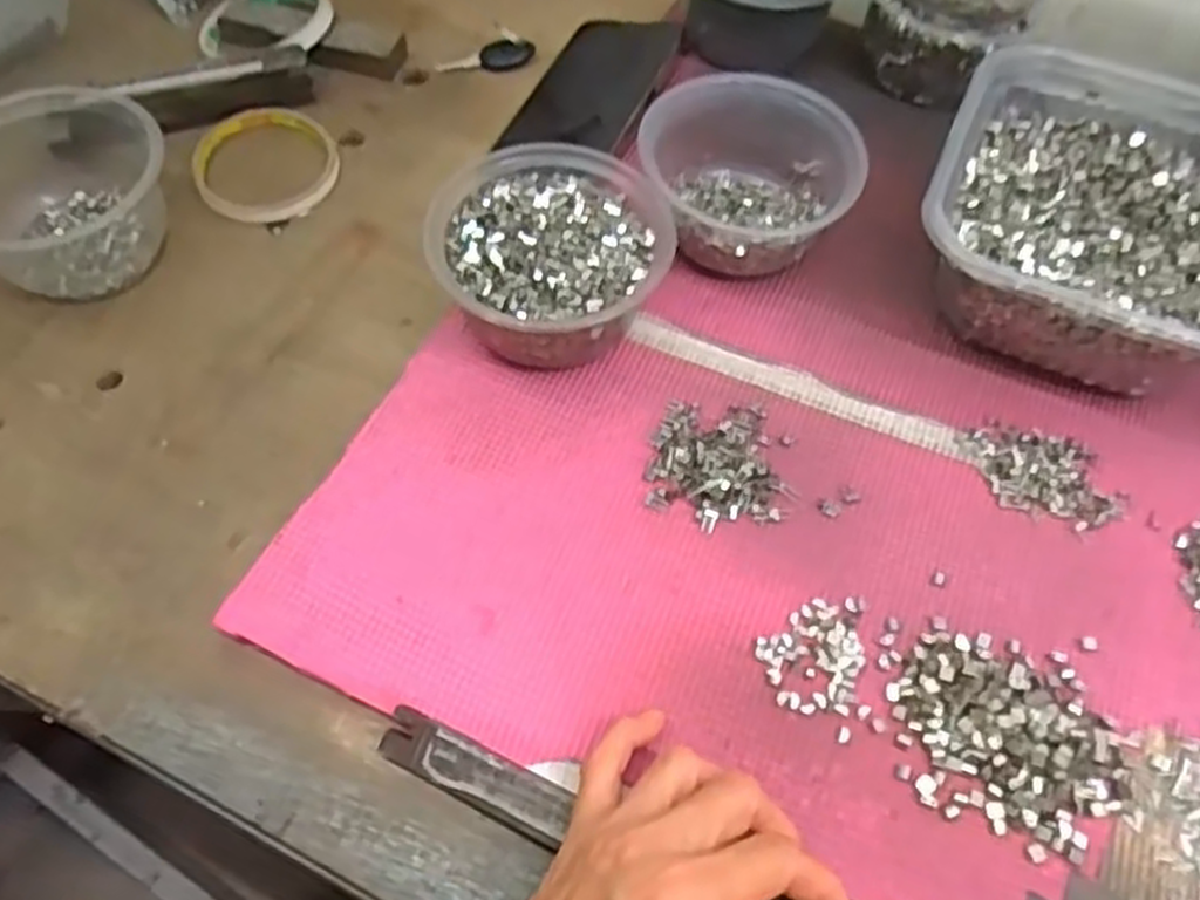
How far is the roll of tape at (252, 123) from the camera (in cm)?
55.3
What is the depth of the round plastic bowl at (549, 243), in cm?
47.1
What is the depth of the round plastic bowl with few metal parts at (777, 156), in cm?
49.6
